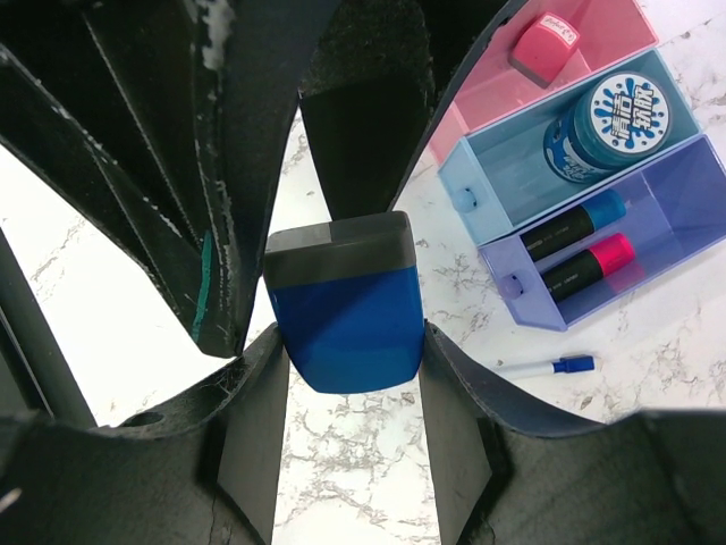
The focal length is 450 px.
**I want to know how far point (288, 464) is from point (348, 237). (in centimetres)**
29.1

**I want to know how far point (128, 345) is from point (455, 142). (in centimetres)**
30.2

**I want to know how far point (229, 218) is from point (642, 185). (in centimetres)**
41.9

**Find the distance between point (455, 142) and the camera. (in centimetres)**
32.9

**Camera distance of point (348, 237) (centimetres)?**
12.0

**Find the distance between point (225, 451) and the camera. (in centimetres)**
7.2

**What's the range from the camera to point (288, 464) (centimetres)?**
35.4

